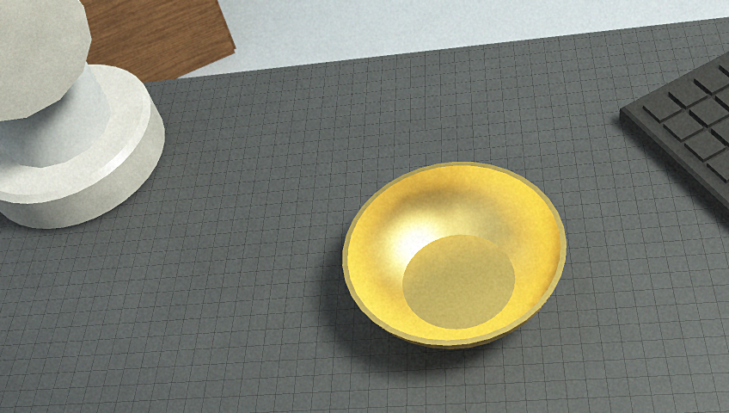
the depth at the bowl seen at <454, 255> (mm)? Digits only. 513
Estimate the distance from the camera to pixel <451, 104>. Use mm. Digits only. 594
I'm wondering how far the bowl seen at <454, 255> is from pixel <427, 301>. Use mm. Digits only. 34
Using depth, how far is pixel <70, 13> from pixel <311, 50> (mm)? Digits only. 1160
